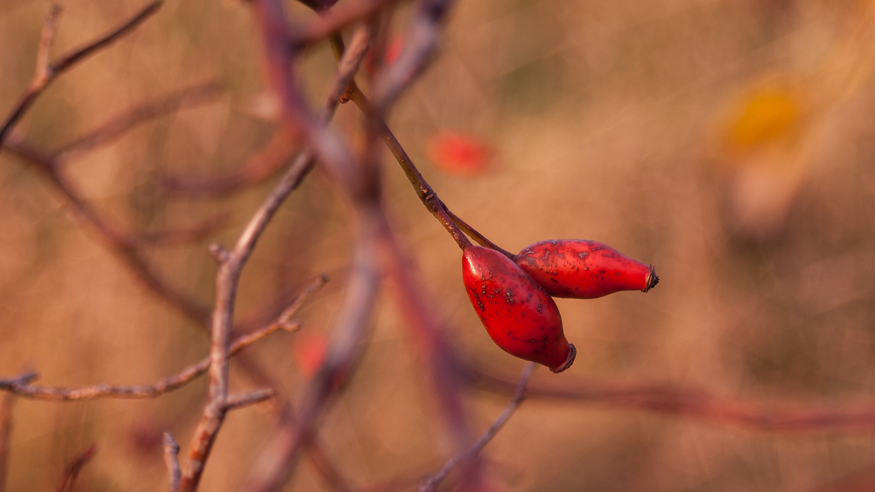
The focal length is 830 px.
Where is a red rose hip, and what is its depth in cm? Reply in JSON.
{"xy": [584, 268], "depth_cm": 11.9}
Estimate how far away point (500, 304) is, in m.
0.11
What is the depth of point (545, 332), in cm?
11.4
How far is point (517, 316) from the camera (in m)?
0.11
